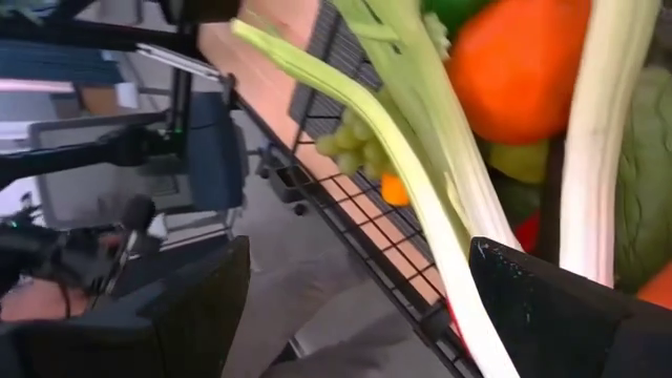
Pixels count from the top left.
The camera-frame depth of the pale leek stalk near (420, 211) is 18.4 centimetres.
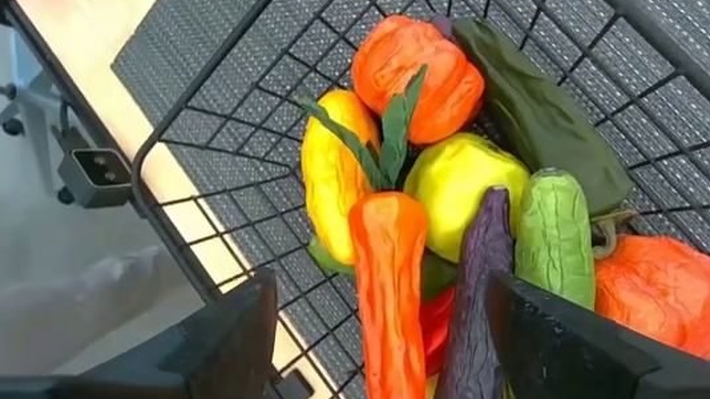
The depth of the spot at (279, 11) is 33.3 centimetres.
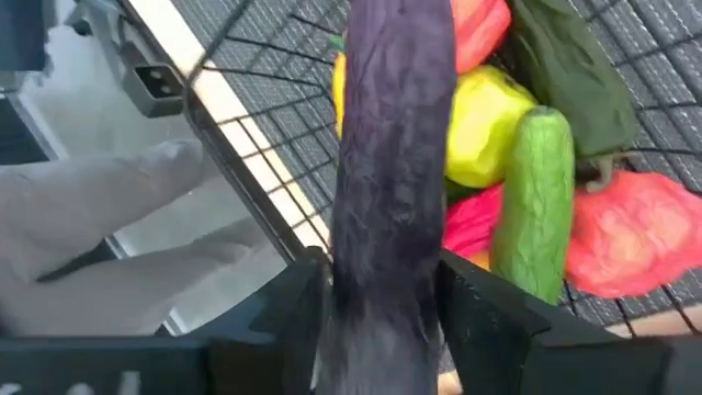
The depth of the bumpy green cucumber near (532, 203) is 17.7 centimetres.
